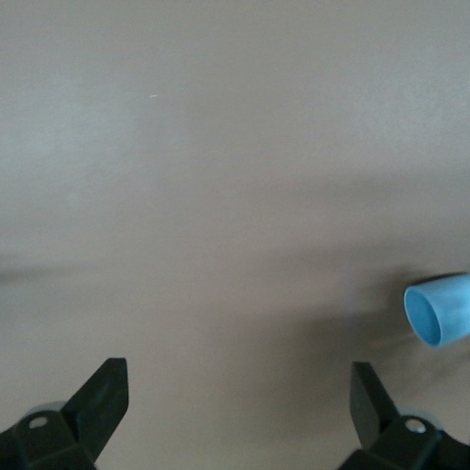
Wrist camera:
How far left/right must the TCP travel to sit in line with the cup at (446, 308)? Reply in plain English. 21.5 centimeters to the right, more or less.
Give the depth of the cup at (446, 308) relative to the camera. Reply in plain English. 42.3 centimeters.
